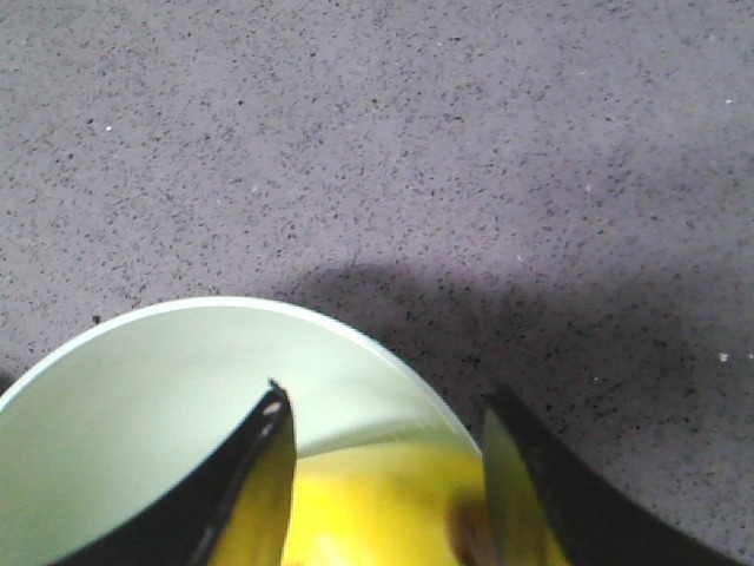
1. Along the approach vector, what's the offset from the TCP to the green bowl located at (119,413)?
9.7 centimeters.
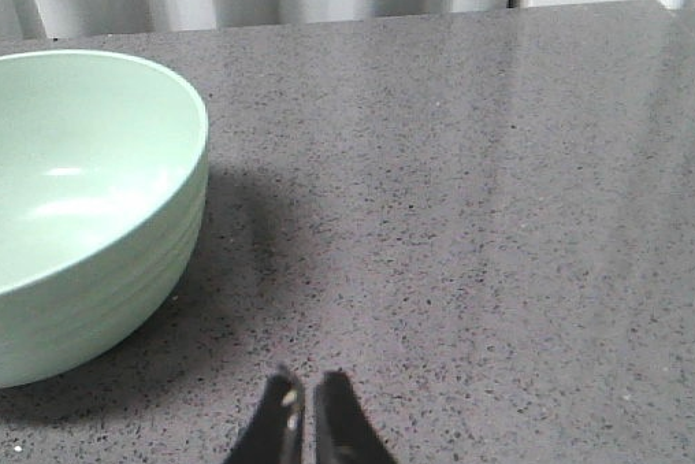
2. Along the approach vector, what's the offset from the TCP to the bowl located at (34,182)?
27.8 centimeters.
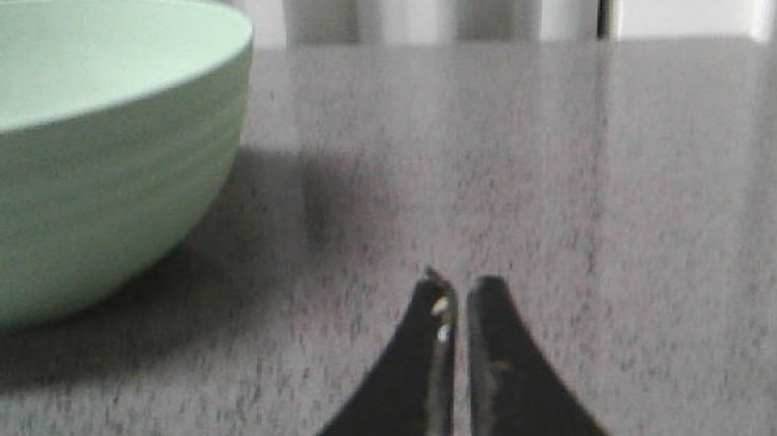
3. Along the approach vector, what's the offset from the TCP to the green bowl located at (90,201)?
11.1 centimeters.
